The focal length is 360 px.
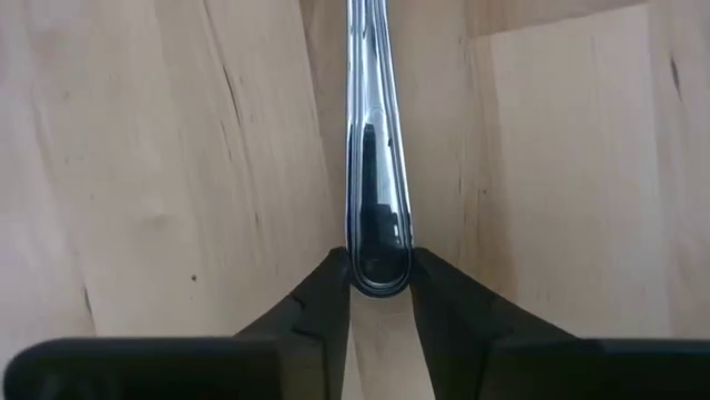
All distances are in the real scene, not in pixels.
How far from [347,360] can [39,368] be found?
70mm

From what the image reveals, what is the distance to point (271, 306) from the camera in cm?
8.9

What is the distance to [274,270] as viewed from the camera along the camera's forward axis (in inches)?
3.46

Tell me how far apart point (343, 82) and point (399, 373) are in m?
0.073

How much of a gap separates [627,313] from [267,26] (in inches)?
4.15

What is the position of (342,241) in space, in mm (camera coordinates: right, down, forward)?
(-3, 10, 90)

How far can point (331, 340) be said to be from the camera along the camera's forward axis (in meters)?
0.062

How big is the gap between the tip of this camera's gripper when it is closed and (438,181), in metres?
0.036

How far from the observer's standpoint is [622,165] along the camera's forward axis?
3.13 inches

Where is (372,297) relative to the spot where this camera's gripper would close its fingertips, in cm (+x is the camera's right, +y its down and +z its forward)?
(-0.6, 0.6, -1.9)

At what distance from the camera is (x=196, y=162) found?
8.9 cm

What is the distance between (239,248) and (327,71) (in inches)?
1.87

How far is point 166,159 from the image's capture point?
0.090 metres

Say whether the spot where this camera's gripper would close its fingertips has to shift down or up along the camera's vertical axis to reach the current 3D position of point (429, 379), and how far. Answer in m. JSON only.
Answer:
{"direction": "down", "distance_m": 0.027}

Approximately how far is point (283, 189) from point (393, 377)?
55 mm

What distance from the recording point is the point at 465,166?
0.271 ft

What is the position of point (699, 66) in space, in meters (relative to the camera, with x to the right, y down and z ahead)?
(0.074, -0.029, 0.076)

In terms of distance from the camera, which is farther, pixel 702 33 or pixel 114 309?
pixel 114 309

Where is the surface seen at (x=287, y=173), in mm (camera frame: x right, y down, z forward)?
(-15, -7, 86)

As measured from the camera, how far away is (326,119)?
86 mm

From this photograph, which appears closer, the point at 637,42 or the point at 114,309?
the point at 637,42

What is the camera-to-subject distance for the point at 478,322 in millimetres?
63

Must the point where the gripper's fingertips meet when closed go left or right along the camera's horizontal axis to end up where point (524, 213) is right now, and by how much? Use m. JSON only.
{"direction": "right", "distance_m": 0.029}

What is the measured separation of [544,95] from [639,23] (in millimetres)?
24
